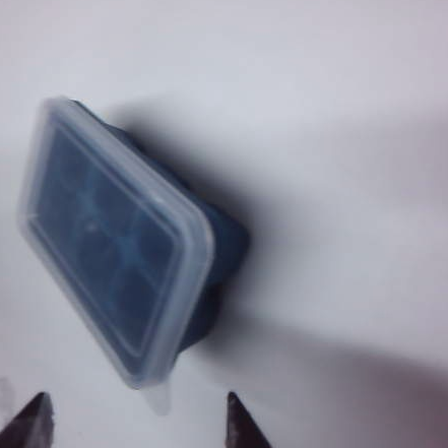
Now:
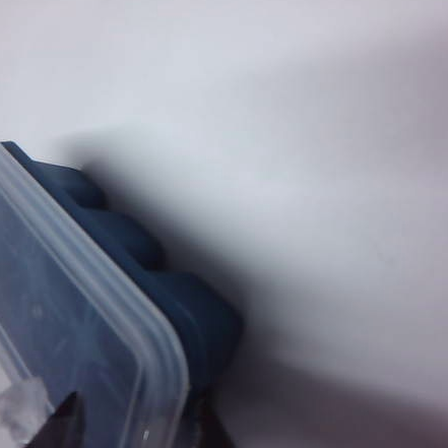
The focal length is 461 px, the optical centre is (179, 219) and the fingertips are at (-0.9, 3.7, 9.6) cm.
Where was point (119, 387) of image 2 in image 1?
[154, 275]
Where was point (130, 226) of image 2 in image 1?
[164, 169]
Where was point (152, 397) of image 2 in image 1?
[186, 264]
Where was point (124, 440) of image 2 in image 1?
[159, 304]
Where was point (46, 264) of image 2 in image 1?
[97, 192]
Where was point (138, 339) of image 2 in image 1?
[180, 226]
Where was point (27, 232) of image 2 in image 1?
[90, 165]
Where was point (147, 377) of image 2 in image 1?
[180, 249]
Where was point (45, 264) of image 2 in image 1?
[96, 193]
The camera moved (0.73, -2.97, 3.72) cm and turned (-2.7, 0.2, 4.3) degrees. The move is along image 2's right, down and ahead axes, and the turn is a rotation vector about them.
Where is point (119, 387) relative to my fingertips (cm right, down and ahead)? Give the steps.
Match in image 1: (154, 275)
Lens distortion: small
Without the rotation = (154, 275) rotated by (2.7, -0.2, -4.3) degrees = (156, 255)
Shift in y = 255 - 387 = -132 px
Pixels from centre = 255 - 219 = 36 px
Depth = (focal length * move down - pixels from centre * move ahead) / shift = (461 * (-2.97) - 36 * 3.72) / (-132) = (-1369.17 - 133.92) / (-132) = -1503.09 / (-132) = 11.4 cm
Right of the camera = (x - centre x) * depth / focal length = (119 - 179) * 11.4 / 461 = -1.5 cm
Down from the camera = (y - centre y) * depth / focal length = (387 - 219) * 11.4 / 461 = 4.2 cm
Offset = (right, down, depth) - fingertips = (-1.5, 4.2, 11.4) - (-0.9, 3.7, 9.6) = (-0.6, 0.5, 1.8) cm
Is that point where the fingertips would close? maybe
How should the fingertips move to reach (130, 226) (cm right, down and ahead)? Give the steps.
Match in image 1: (164, 169)
Lens distortion: small
Without the rotation = (164, 169) rotated by (2.7, -0.2, -4.3) degrees = (158, 148)
Shift in y = 148 - 226 = -78 px
Pixels from centre = 148 - 219 = -71 px
Depth = (focal length * move down - pixels from centre * move ahead) / shift = (461 * (-2.97) - (-71) * 3.72) / (-78) = (-1369.17 - (-264.12)) / (-78) = -1105.05 / (-78) = 14.2 cm
Right of the camera = (x - centre x) * depth / focal length = (130 - 179) * 14.2 / 461 = -1.5 cm
Down from the camera = (y - centre y) * depth / focal length = (226 - 219) * 14.2 / 461 = 0.2 cm
Offset = (right, down, depth) - fingertips = (-1.5, 0.2, 14.2) - (-0.9, 3.7, 9.6) = (-0.6, -3.5, 4.6) cm
Is that point where the fingertips would close? no
